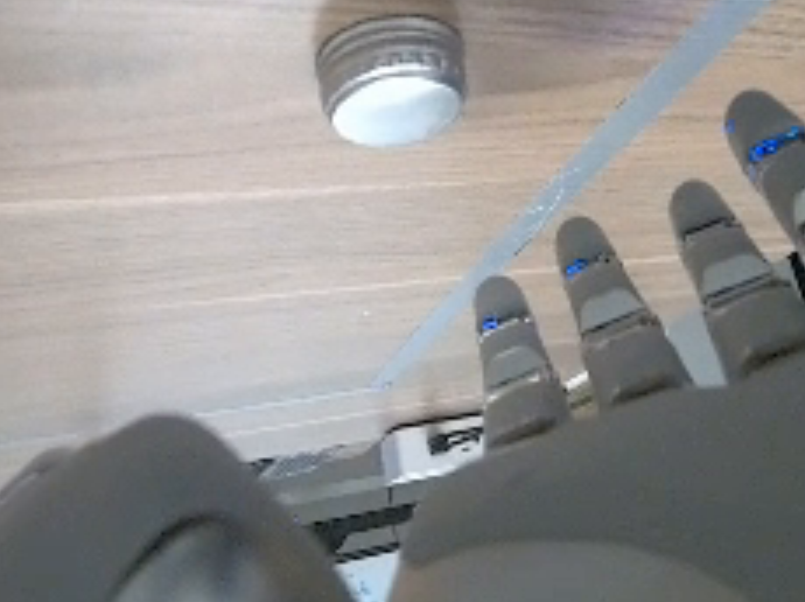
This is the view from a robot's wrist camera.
By my estimate, the small round silver-white bottle cap @ (393,75) is 190 mm from the camera.
The real-world width of the small round silver-white bottle cap @ (393,75) is close to 36 mm.
